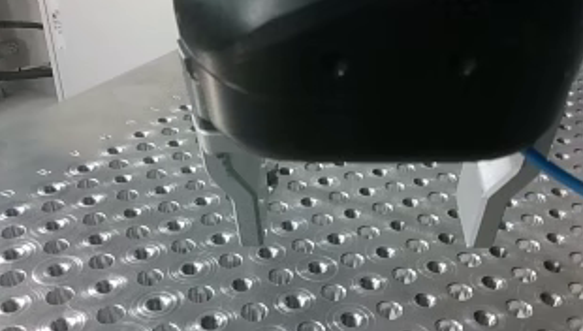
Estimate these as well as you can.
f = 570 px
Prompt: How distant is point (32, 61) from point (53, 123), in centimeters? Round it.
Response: 188 centimeters.

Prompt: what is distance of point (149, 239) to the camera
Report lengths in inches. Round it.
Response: 9 inches.

